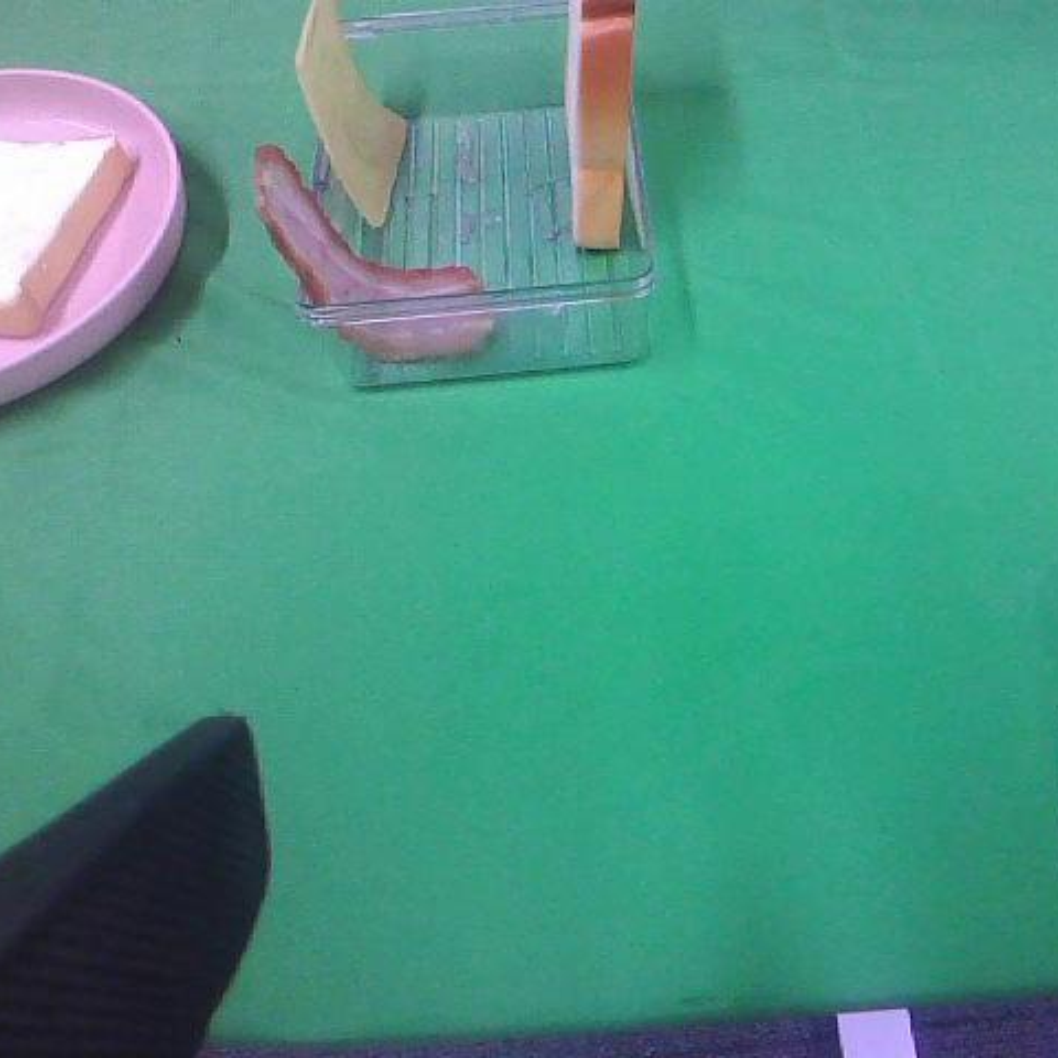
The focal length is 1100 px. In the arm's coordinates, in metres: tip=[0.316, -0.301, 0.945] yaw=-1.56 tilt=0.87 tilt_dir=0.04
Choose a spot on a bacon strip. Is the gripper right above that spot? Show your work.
Bacon strip: at (307, 241)
Spot straight below the gripper: (657, 971)
Gap right in the picture ≈ -0.125 m
Gap up in the picture ≈ 0.246 m
Picture right, in the arm's axes = (cos(yaw), sin(yaw)) = (cos(-1.56), sin(-1.56)) = (0.011, -1.000)
Picture up, in the arm's axes = (-sin(yaw), cos(yaw)) = (1.000, 0.011)
Move = gap right × picture right + gap up × picture up = -0.125 × (0.011, -1.000) + 0.246 × (1.000, 0.011) = (0.245, 0.128) m
Target = tip + move = (0.316, -0.301) + (0.245, 0.128) = (0.561, -0.173) m
Length of the move = √(0.245² + 0.128²) = 0.276 m
Lined up (within 0.02 m)? 0.276 ≥ 0.02, so no
